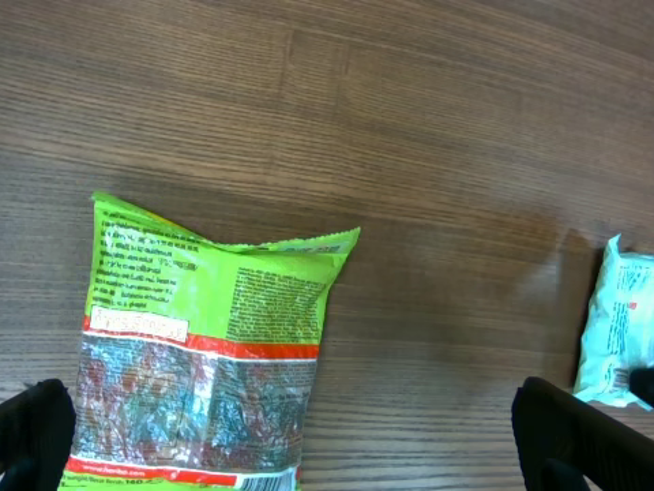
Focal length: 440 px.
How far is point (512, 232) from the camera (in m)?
0.314
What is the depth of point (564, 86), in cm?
31.9
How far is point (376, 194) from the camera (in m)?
0.283
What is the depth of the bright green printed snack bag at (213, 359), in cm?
23.8
